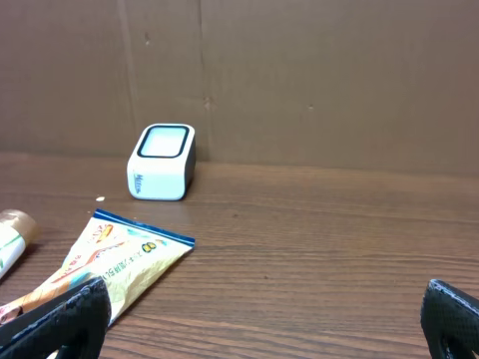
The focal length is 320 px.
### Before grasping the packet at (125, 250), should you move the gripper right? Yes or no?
No.

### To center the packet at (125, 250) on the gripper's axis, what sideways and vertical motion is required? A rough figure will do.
It's 0.14 m to the left and 0.13 m down.

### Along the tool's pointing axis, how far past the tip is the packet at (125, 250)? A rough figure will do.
The packet at (125, 250) is 0.19 m ahead.

